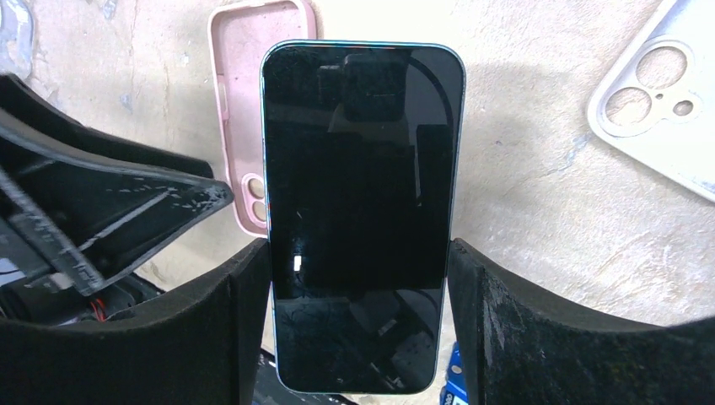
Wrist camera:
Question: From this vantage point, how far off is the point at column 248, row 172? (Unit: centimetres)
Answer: 26.7 cm

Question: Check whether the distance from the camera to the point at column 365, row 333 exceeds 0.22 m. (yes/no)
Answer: no

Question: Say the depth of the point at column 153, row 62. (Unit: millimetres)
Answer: 277 mm

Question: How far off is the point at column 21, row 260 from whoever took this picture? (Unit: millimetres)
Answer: 166 mm

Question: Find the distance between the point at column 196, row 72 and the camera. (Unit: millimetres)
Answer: 262 mm

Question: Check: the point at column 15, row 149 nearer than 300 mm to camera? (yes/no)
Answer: yes

